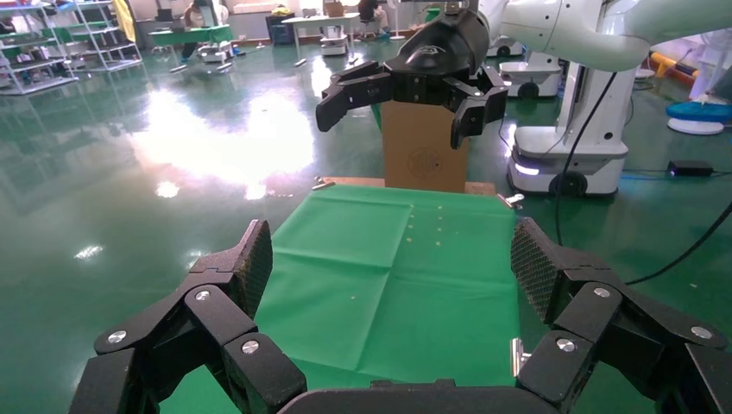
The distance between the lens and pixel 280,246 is 78.3 cm.
